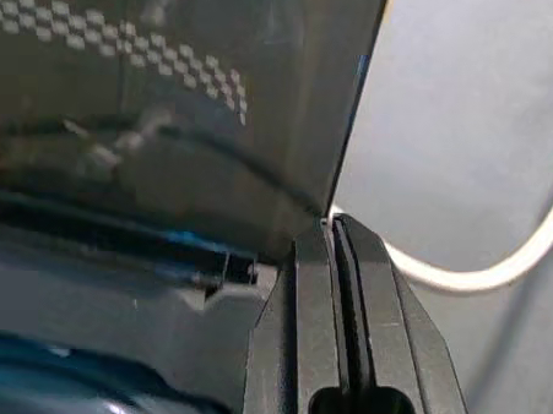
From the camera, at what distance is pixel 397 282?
0.277ft

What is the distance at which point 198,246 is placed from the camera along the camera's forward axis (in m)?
0.347

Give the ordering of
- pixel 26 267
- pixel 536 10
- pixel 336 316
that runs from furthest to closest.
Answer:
pixel 536 10 > pixel 26 267 > pixel 336 316

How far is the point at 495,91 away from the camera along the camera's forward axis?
0.523 meters

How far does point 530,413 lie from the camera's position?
0.610 m

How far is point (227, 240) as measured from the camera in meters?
0.356

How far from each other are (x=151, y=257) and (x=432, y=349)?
1.015 feet

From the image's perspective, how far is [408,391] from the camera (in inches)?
2.68

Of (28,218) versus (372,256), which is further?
(28,218)

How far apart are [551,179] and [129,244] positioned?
1.496 ft

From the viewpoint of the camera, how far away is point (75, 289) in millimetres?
356

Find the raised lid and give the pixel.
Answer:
(102, 37)

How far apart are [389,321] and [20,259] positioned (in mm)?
331

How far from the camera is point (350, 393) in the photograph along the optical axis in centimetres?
7.7

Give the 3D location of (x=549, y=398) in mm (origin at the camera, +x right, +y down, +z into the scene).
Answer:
(324, 226, 608)

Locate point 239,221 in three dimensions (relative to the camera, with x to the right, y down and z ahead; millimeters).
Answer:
(-28, 10, 378)

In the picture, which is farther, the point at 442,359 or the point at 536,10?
the point at 536,10
